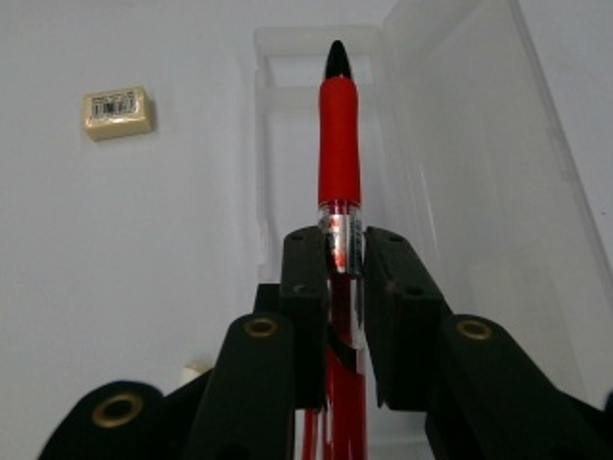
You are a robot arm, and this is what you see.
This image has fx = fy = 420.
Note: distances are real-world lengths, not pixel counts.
The distance of the point at <453, 144> from the point at <410, 150> is about 2.4 centimeters.
Relative to the camera, the point at <322, 43> sits at a depth of 25.1 centimeters.
The picture puts the point at <368, 150> at a depth of 22.7 centimeters.
The depth at the point at <453, 144> is 21.1 centimeters.
The range from the camera to the point at <387, 177> is 22.1 centimeters.
The camera sees the point at <401, 184> at a depth of 21.9 centimeters.
The point at <567, 43> has a depth from the camera of 25.9 centimeters.
